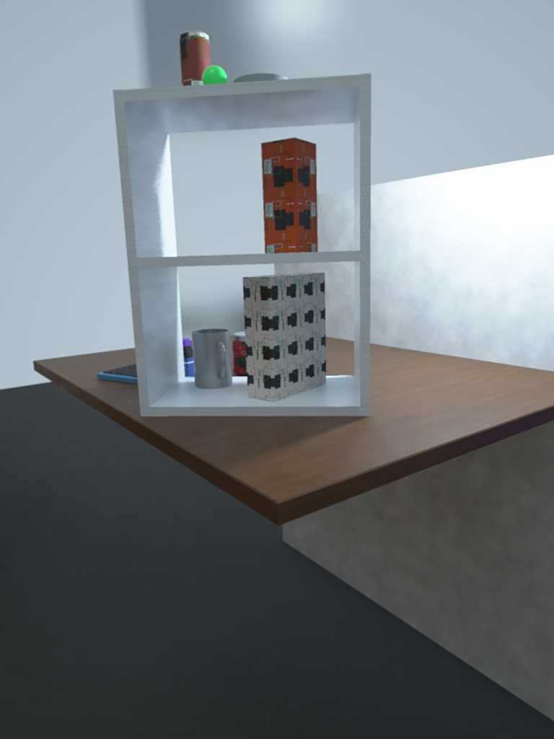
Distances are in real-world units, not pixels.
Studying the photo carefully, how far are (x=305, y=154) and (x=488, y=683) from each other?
1412 mm

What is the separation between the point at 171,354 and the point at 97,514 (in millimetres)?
1684

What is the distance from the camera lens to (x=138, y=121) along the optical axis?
92.6 centimetres

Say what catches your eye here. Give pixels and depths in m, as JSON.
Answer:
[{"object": "box", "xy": [284, 334], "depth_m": 0.973}, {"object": "ball", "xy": [213, 76], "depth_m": 0.866}]

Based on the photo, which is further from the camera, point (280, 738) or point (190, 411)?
point (280, 738)

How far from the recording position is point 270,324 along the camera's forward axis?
0.941 metres

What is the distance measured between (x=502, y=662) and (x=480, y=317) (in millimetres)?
907

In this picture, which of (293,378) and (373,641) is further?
(373,641)

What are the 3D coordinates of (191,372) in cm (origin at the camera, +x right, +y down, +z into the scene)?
(-18.8, 0.7, 120.5)

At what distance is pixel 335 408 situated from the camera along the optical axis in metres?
0.931

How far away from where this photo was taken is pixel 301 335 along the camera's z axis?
101.4 centimetres

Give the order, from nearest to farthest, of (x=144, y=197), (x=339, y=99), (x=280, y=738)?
(x=339, y=99)
(x=144, y=197)
(x=280, y=738)

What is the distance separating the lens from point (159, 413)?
0.964m

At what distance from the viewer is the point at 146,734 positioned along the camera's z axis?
1.340 meters

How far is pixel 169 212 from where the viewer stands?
1.098 m

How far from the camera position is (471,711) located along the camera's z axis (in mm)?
1377

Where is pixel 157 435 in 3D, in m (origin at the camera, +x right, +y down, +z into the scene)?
(-0.191, 0.105, 0.874)

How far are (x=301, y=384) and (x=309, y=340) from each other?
83 mm
